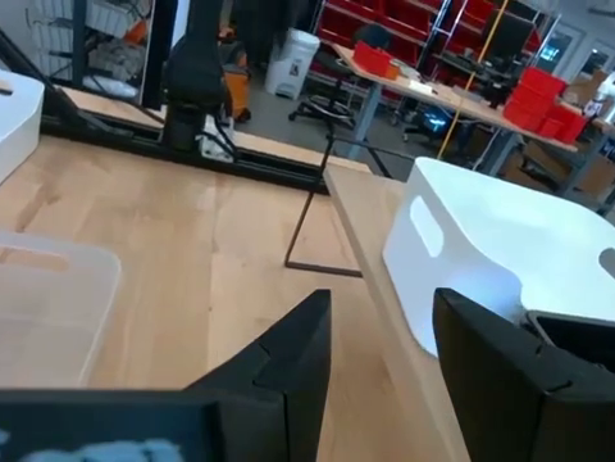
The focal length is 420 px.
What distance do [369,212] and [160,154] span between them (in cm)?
38.7

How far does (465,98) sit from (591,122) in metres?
0.96

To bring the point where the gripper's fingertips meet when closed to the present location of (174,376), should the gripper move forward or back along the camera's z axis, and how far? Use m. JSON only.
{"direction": "forward", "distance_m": 0.248}

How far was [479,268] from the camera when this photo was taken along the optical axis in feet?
0.73

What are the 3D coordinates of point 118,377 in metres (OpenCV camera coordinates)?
(-0.150, 0.117, 0.341)

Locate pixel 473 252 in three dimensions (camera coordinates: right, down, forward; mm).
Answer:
(93, 12, 224)

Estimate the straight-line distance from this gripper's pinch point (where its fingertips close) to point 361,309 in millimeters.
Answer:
405

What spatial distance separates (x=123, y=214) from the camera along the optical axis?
0.51 metres

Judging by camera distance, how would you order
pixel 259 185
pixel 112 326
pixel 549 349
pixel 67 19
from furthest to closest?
1. pixel 67 19
2. pixel 259 185
3. pixel 112 326
4. pixel 549 349

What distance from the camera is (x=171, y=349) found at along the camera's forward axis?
1.236ft

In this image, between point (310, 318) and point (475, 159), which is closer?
point (310, 318)

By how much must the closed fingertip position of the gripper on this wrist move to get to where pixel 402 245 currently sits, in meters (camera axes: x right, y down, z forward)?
(0.052, -0.008, 0.194)

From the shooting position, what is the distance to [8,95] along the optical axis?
1.760 feet

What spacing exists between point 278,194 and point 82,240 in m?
0.30

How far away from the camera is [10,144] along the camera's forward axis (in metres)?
0.48

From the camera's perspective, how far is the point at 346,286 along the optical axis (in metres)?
0.53

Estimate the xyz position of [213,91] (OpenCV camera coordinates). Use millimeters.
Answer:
(-132, -198, 602)

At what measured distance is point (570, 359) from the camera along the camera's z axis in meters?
0.06

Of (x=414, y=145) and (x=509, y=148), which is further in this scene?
(x=414, y=145)

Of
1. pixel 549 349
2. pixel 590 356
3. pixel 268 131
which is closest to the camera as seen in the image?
pixel 549 349

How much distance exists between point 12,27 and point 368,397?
3499 millimetres

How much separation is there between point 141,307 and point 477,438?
1.250ft

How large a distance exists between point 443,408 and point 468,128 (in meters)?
3.80

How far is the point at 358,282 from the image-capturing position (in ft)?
1.79

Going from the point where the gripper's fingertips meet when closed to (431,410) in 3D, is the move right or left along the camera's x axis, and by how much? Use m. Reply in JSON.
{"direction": "right", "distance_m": 0.048}

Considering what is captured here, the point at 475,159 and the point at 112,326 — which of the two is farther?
the point at 475,159

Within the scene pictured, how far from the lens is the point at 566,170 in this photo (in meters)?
3.11
